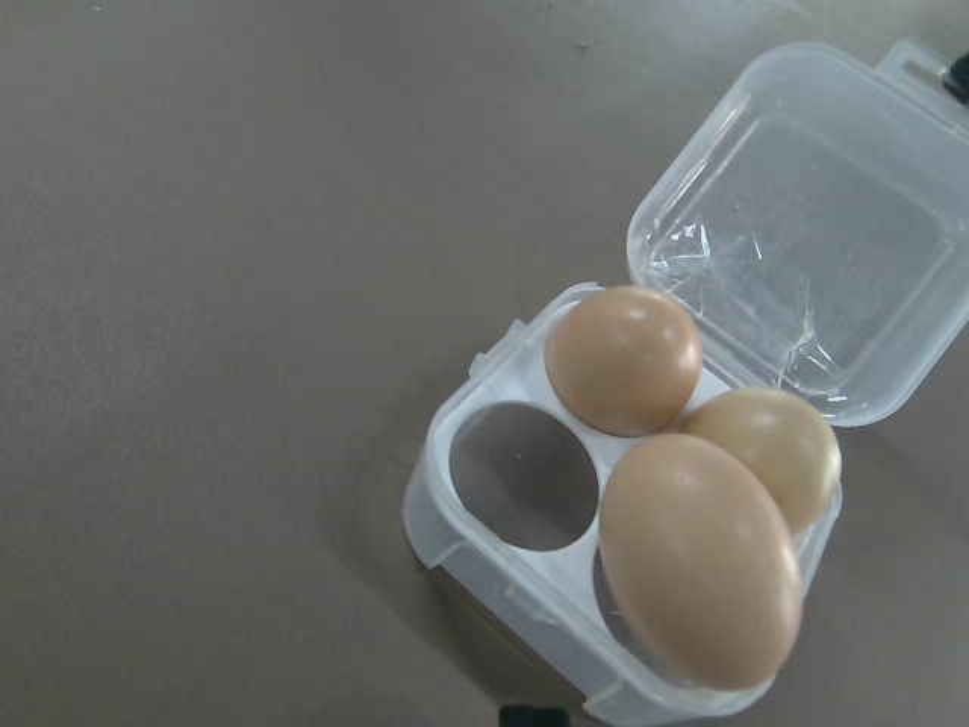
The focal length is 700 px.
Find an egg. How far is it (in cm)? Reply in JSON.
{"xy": [701, 568], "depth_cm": 14.4}
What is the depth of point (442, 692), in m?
0.17
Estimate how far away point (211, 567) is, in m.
0.17
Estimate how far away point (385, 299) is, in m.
0.24
